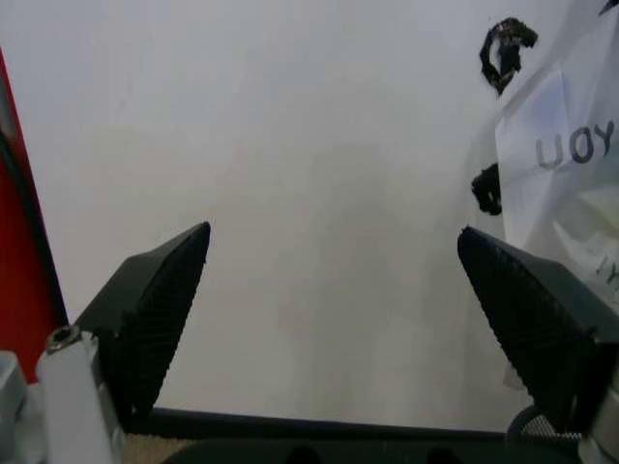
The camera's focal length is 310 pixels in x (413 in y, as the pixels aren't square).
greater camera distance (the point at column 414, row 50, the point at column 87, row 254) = point at column 87, row 254
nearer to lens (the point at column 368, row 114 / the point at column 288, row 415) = point at column 368, row 114
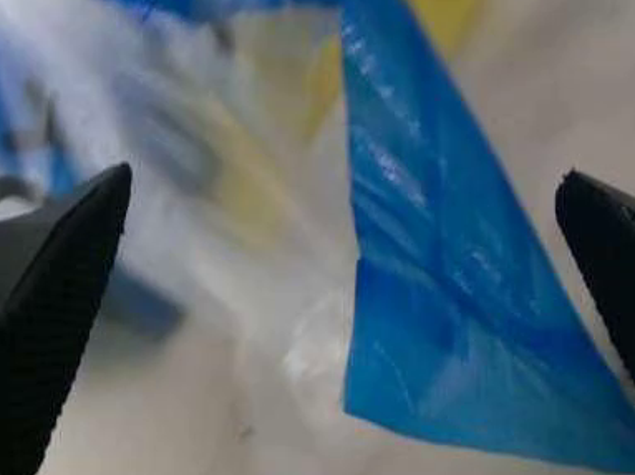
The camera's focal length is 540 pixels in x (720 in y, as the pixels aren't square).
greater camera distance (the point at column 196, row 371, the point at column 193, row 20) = point at column 196, row 371
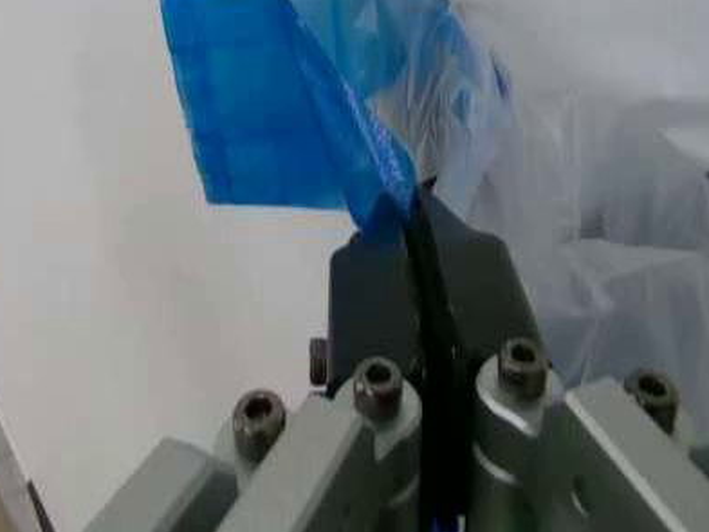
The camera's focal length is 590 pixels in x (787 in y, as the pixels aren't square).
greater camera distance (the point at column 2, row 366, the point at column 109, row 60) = point at column 2, row 366
